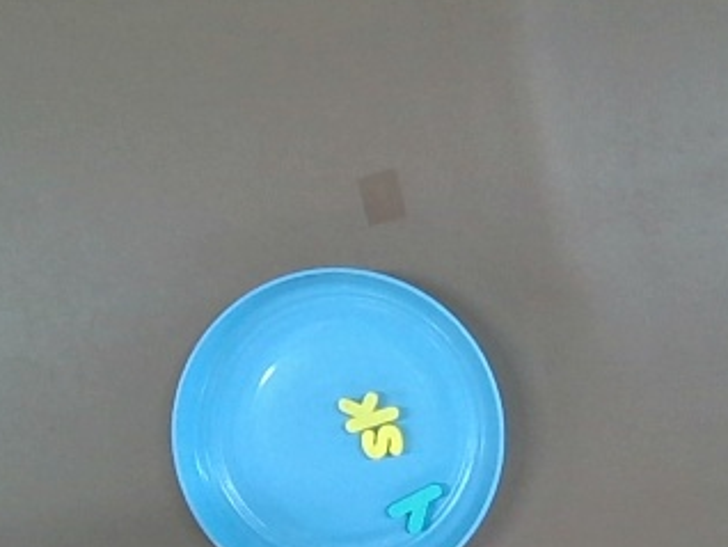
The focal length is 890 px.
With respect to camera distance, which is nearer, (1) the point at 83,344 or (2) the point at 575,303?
(2) the point at 575,303

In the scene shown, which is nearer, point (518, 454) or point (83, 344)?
point (518, 454)

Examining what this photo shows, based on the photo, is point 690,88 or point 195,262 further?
point 195,262

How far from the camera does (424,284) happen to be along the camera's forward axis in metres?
0.542

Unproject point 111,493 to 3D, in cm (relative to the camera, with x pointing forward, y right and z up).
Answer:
(56.2, -16.0, -14.0)

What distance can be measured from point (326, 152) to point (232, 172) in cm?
5.9

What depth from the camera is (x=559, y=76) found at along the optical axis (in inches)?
21.18

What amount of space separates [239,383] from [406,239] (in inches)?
5.29

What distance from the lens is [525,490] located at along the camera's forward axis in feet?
1.722

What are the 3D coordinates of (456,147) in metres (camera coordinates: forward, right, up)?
(0.544, 0.057, 0.074)

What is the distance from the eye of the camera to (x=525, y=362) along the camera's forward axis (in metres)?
0.530

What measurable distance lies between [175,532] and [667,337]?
32.8 centimetres

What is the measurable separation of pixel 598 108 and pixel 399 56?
0.405ft

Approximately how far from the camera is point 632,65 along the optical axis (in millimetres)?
532

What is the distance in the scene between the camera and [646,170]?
1.729 ft

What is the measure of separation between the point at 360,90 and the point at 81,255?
0.202m

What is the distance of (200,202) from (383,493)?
0.694ft

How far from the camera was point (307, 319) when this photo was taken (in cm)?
54.2

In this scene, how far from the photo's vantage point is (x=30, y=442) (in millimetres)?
572

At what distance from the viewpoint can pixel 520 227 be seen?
536mm

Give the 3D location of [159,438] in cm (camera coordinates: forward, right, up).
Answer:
(56.0, -12.8, -10.4)
